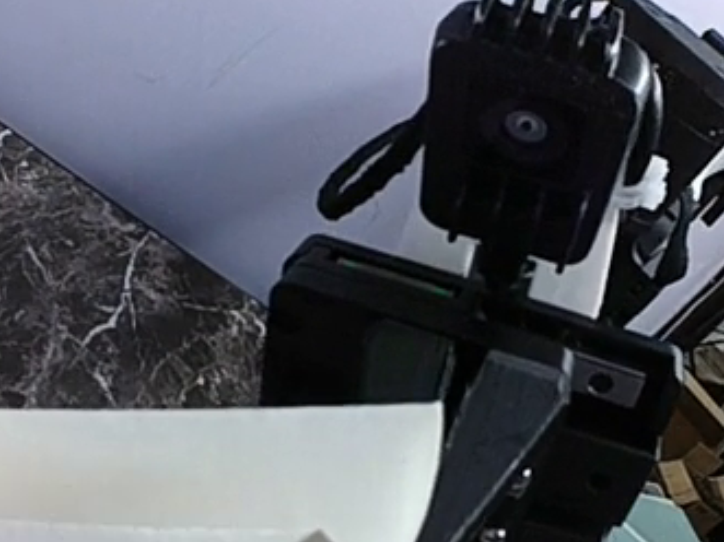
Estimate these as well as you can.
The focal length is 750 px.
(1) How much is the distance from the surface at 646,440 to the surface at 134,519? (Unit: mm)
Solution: Roughly 127 mm.
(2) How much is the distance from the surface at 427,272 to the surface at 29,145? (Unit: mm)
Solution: Roughly 607 mm.
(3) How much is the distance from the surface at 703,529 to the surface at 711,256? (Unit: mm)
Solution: Roughly 3117 mm.
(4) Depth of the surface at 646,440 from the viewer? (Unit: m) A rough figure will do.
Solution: I'd say 0.17 m.
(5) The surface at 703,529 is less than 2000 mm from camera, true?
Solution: No
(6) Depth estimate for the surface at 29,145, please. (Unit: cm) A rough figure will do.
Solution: About 67 cm from the camera.
